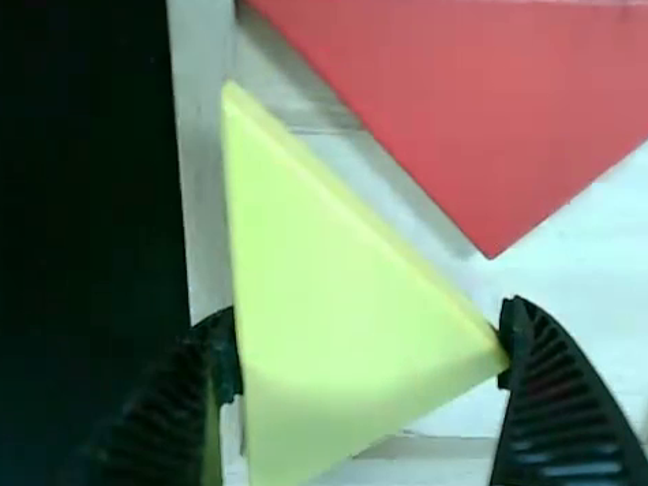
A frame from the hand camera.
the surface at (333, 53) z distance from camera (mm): 123
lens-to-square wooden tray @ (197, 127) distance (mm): 130
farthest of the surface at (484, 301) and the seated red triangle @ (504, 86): surface at (484, 301)
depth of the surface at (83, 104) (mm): 132
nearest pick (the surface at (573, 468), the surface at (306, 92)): surface at (573, 468)
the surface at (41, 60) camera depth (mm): 128
